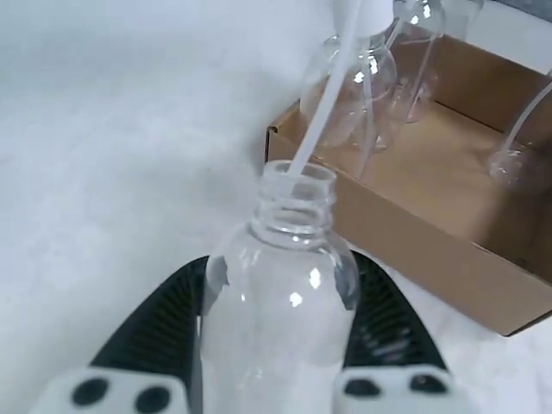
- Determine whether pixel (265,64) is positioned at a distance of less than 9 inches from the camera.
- nope
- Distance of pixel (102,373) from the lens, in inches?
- 3.0 inches
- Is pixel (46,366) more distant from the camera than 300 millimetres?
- nope
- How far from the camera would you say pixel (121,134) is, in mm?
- 274 millimetres
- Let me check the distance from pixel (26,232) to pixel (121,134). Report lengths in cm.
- 9.0 centimetres
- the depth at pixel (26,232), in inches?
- 8.7 inches
